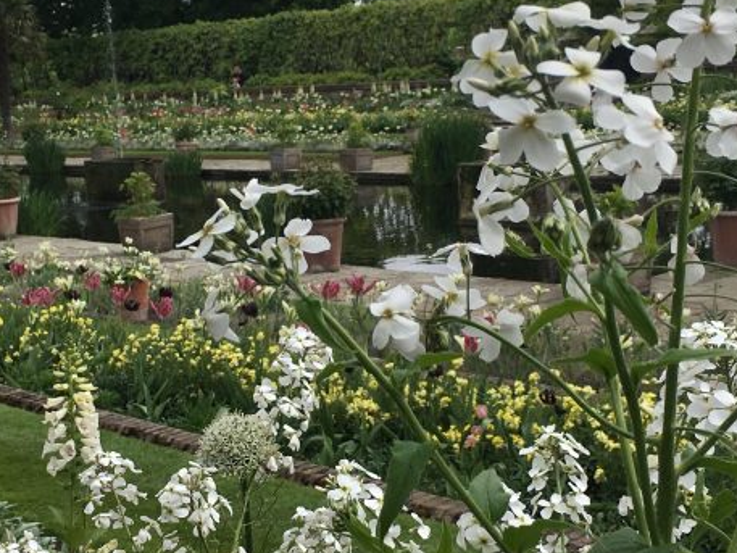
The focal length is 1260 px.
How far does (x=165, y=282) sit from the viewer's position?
8.83 metres

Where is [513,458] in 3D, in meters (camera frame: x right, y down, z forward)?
(0.58, 0.73, 5.06)

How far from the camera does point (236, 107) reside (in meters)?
28.7

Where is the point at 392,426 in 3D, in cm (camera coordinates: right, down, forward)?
(10, 66, 552)

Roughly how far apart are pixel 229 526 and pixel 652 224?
263 centimetres

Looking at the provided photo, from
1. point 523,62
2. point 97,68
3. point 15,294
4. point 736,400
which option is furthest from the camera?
point 97,68

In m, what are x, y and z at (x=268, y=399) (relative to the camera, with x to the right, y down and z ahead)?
(-0.19, 0.23, 2.32)

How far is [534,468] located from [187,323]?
15.2 feet

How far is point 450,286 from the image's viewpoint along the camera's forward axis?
1.63 metres

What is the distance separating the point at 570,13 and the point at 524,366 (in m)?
5.18

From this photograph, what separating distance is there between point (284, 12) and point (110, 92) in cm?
565

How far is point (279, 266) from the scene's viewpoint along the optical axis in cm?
147

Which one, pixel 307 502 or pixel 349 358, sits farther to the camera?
pixel 307 502

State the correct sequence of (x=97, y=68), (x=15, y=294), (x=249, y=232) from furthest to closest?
(x=97, y=68), (x=15, y=294), (x=249, y=232)

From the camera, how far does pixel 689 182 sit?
1.35 m

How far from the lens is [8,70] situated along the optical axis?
3211cm

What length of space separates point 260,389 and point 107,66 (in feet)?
129

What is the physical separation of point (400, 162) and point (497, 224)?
1609 cm

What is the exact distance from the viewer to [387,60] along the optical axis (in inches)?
1259

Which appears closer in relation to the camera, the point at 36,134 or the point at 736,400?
the point at 736,400

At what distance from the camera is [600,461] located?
484cm

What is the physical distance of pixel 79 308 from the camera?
7.60 metres

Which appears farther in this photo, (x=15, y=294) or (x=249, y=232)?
(x=15, y=294)
